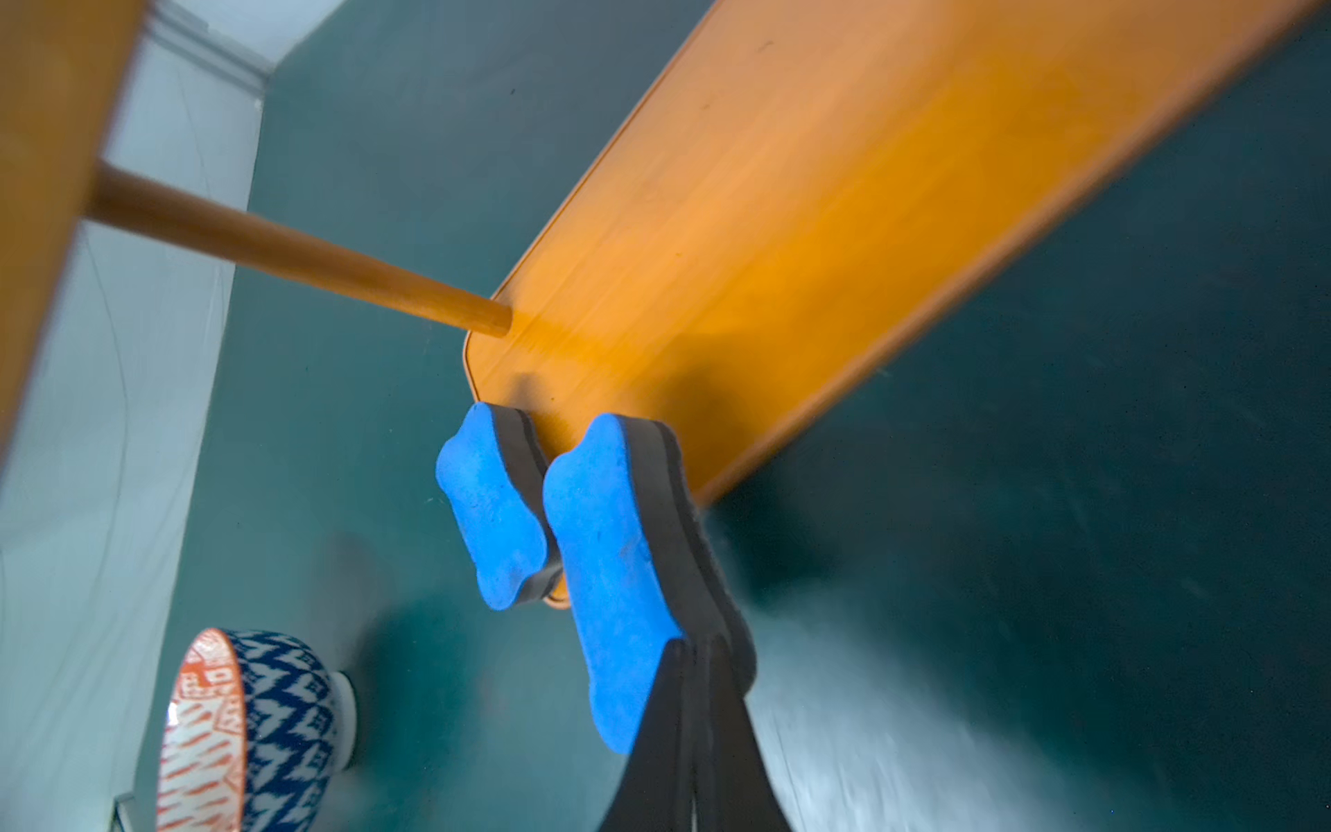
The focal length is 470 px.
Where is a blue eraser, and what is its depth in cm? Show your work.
Position in the image: (492, 460)
Opposite edges: (468, 410), (539, 597)
Apparent span = √((539 − 468)² + (597 − 410)²) = 200 px
True span ≈ 7.4 cm
Distance from the camera = focal length × true span ÷ apparent span = 470 × 7.4 ÷ 200 = 17.4 cm
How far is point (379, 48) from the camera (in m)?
0.378
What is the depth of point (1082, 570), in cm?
10.5
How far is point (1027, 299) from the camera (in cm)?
11.7
